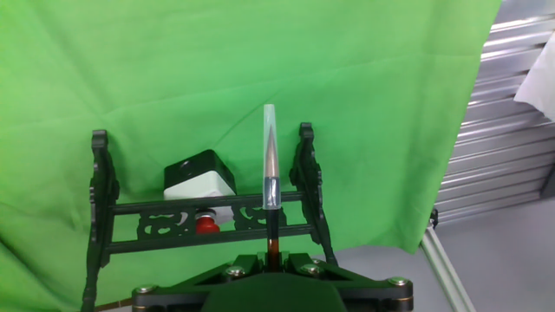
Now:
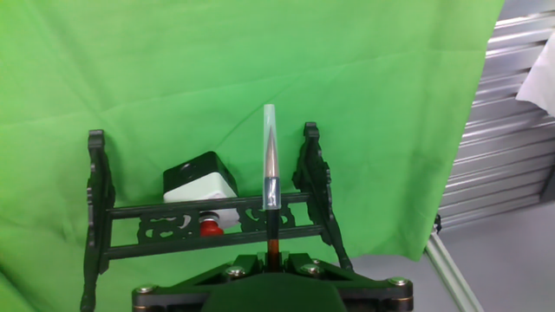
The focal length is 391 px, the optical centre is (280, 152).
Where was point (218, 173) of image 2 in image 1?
[215, 172]
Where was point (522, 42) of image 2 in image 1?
[520, 44]
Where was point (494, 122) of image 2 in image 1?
[492, 122]
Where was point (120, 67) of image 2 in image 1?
[120, 72]
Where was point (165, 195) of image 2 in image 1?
[165, 191]
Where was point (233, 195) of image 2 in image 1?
[230, 193]
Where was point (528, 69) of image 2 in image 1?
[527, 71]
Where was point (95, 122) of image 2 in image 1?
[98, 123]
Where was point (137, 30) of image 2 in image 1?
[134, 39]
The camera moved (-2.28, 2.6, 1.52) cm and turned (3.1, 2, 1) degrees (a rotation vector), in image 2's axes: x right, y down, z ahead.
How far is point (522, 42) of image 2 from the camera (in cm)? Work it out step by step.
Match in image 1: (520, 44)
Lens distortion: small
Corrected for the turn = (520, 44) rotated by (-3.1, -2, -1) degrees = (497, 64)
Parallax in x = 497 - 522 = -25 px
Pixels from centre = 497 - 280 = 217 px
Depth = (focal length × move right - pixels from centre × move ahead) / parallax = (391 × (-2.28) - 217 × 1.52) / (-25) = (-891.48 - 329.84) / (-25) = -1221.32 / (-25) = 48.9 cm
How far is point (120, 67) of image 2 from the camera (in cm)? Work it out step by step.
Match in image 1: (120, 72)
Lens distortion: small
Corrected for the turn = (120, 72) rotated by (-3.1, -2, -1) degrees = (104, 96)
Parallax in y = 96 - 67 = 29 px
Pixels from centre = 96 - 152 = -56 px
Depth = (focal length × move down - pixels from centre × move ahead) / parallax = (391 × 2.6 - (-56) × 1.52) / 29 = (1016.6 - (-85.12)) / 29 = 1101.72 / 29 = 38.0 cm
